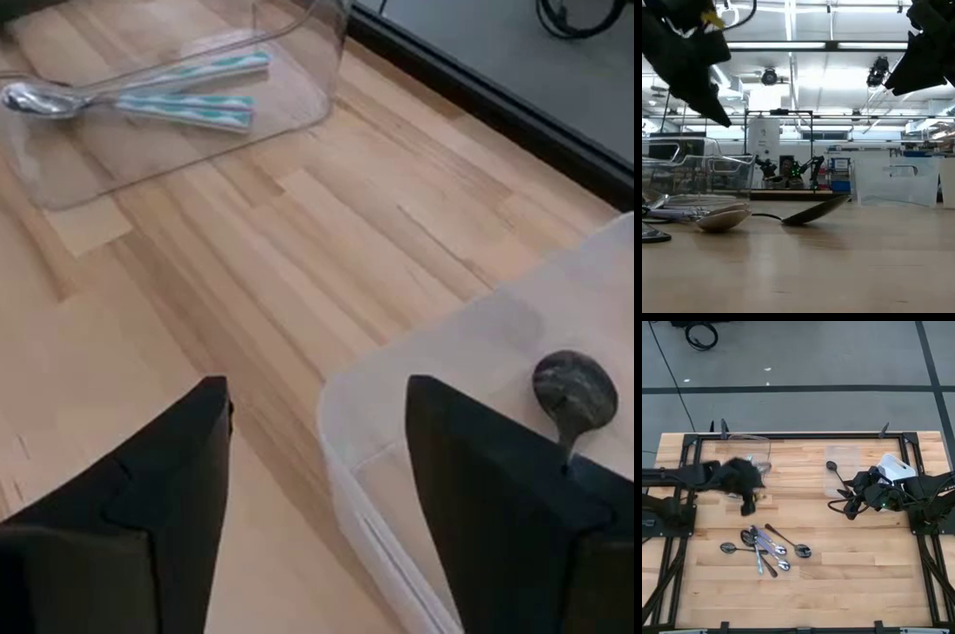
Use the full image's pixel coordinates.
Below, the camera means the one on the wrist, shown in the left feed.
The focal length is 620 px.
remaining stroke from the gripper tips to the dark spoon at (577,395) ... 16.7 cm.
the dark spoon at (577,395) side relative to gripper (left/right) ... Right.
